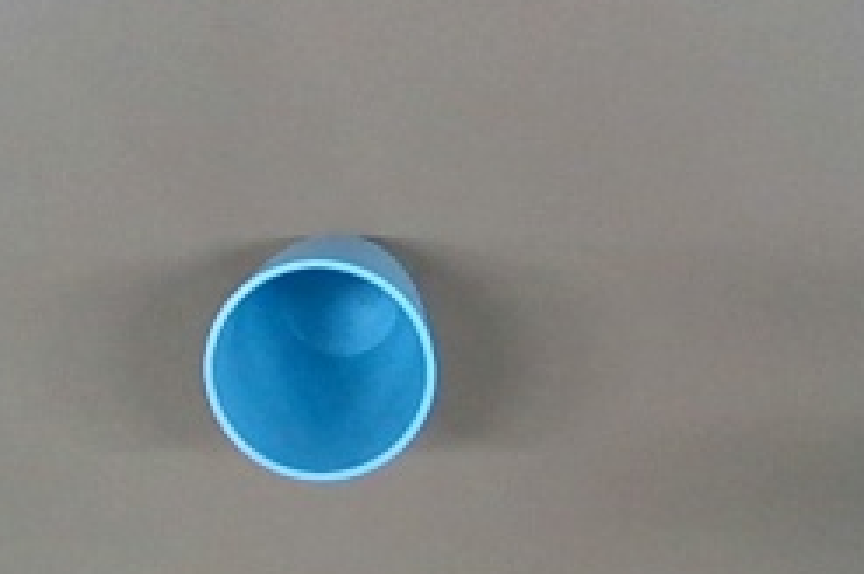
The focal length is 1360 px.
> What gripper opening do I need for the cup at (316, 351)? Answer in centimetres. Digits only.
8.8
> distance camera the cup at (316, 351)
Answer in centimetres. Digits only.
55.6
